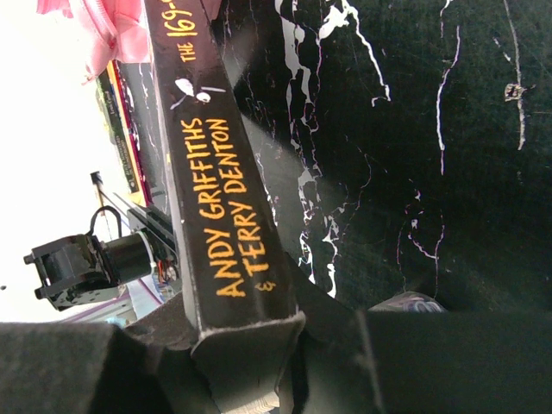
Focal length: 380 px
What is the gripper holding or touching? The gripper is holding the end of a dark book with orange lettering on its spine.
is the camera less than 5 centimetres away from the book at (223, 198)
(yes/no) No.
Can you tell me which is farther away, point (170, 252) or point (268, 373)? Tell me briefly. Point (170, 252), I'd say.
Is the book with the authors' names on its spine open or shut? The book is shut.
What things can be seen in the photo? Books, a black marbled surface, a black mechanical device, something pink, gripper jaws
